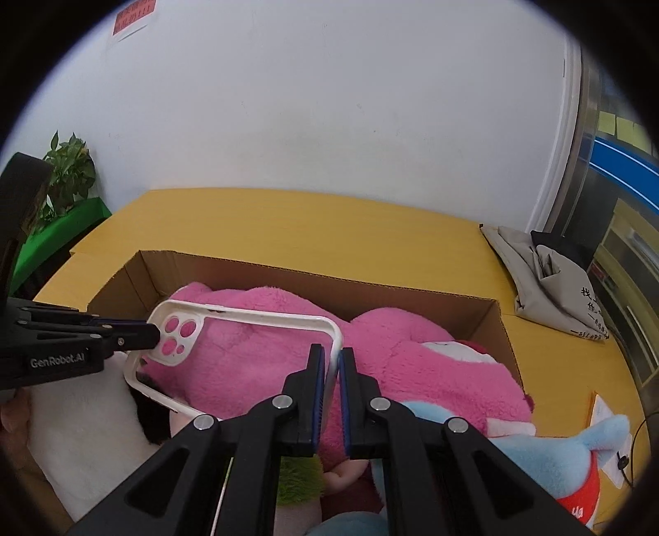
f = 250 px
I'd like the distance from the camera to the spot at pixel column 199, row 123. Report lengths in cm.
54.6 centimeters

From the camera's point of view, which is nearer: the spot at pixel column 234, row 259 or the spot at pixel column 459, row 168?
the spot at pixel column 234, row 259

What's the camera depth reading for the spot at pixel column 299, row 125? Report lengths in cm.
55.5 centimeters

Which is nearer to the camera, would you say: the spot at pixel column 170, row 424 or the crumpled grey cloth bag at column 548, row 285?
the spot at pixel column 170, row 424

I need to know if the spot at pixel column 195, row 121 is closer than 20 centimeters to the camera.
no

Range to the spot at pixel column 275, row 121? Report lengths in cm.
54.8 centimeters

